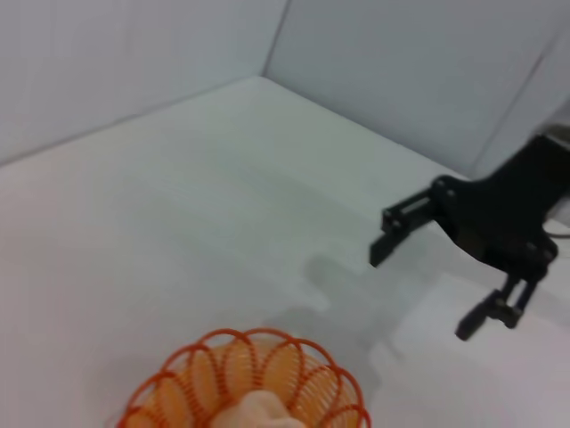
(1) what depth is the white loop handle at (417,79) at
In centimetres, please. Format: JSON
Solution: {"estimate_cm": null}
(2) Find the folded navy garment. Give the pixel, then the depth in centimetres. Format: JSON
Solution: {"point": null, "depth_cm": null}
